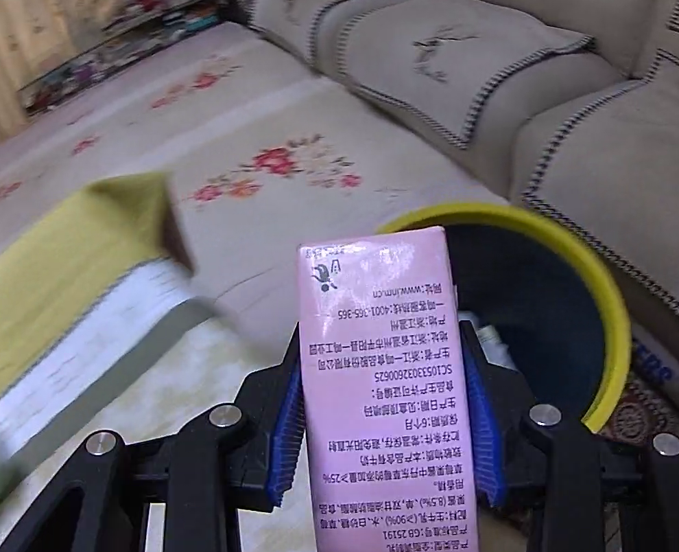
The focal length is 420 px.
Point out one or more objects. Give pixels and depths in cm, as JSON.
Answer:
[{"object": "table", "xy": [165, 394], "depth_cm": 23.8}, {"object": "tall pink carton", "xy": [389, 434], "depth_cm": 8.9}, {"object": "yellow-rimmed dark bin", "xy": [609, 304], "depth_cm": 28.4}]

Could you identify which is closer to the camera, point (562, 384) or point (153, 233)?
point (562, 384)

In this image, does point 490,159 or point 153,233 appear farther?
point 490,159

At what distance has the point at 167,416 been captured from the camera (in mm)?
229

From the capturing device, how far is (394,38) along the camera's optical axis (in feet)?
3.362

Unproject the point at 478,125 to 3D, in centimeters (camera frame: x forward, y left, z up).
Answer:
(86.8, -31.0, 33.6)

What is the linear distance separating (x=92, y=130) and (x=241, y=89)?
0.678 metres

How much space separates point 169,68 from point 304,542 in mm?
2035

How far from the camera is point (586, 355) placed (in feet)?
1.012

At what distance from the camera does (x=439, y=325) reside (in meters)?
0.097

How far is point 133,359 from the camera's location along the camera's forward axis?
251 millimetres

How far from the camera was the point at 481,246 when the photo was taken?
372mm

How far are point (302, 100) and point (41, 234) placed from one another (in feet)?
3.917

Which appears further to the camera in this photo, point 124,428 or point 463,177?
point 463,177

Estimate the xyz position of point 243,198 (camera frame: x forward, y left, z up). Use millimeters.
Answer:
(1099, 260, 202)

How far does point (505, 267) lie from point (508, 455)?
0.337 metres

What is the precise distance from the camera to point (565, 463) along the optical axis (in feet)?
0.198

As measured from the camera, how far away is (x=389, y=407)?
3.60 inches
